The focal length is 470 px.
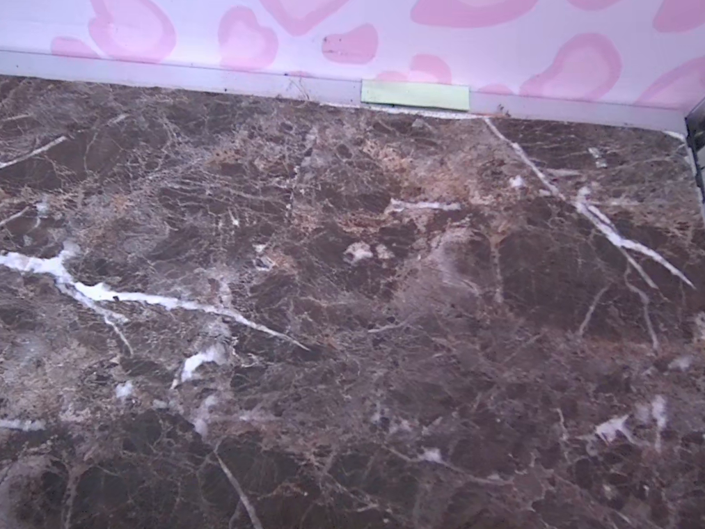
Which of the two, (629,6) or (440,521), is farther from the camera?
(629,6)

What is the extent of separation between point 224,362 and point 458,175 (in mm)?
177

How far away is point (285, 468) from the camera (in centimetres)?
22.4

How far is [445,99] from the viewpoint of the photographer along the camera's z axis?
1.128ft

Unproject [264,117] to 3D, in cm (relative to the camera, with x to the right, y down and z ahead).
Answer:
(-5.8, -8.6, 30.4)

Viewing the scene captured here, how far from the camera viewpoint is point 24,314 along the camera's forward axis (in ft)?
0.78

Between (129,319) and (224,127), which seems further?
(224,127)

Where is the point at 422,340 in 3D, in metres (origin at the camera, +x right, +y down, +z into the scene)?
(0.037, 0.040, 0.258)

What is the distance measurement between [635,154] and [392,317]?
193 mm

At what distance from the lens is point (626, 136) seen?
32.7 centimetres

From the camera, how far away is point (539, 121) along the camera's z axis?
1.068ft

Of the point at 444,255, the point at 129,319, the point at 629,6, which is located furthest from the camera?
the point at 629,6

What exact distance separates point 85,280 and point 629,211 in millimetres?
325

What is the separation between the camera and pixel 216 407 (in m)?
0.23

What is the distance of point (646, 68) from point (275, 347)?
299 mm

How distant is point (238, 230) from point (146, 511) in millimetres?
146

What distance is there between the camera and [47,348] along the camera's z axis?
0.763ft

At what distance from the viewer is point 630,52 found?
32.7 centimetres

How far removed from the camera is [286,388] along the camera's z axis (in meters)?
0.24

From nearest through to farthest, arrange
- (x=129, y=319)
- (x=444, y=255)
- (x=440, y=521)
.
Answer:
(x=440, y=521) < (x=129, y=319) < (x=444, y=255)

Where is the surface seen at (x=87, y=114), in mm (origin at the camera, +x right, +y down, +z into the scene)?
(-169, -88, 291)

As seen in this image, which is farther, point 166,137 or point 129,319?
point 166,137

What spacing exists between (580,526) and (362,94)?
0.891 ft
